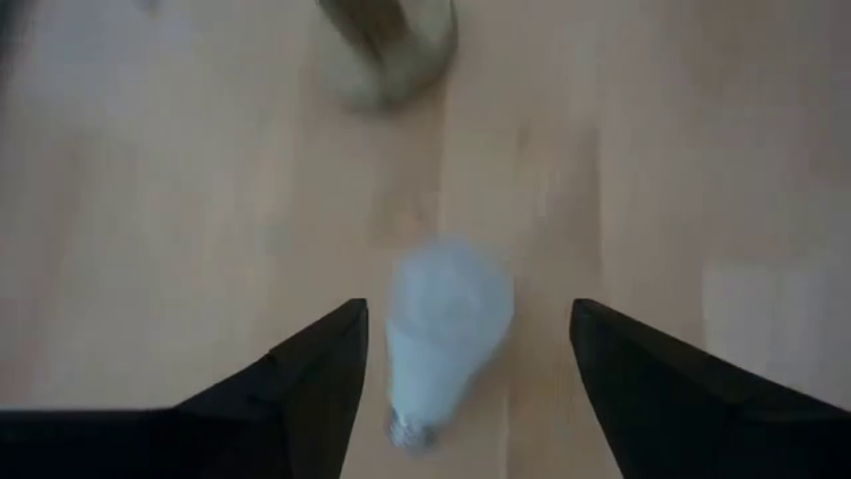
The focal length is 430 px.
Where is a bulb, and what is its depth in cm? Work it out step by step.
Position in the image: (454, 290)
Edge pixels: (388, 344), (499, 344)
Apparent size = 499 - 388 = 111 px
Real size ≈ 4.9 cm
Distance from the camera = focal length × real size / apparent size = 430 × 4.9 / 111 = 19.0 cm
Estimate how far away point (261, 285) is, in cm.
26.8
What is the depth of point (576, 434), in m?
0.198
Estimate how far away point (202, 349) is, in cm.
27.2
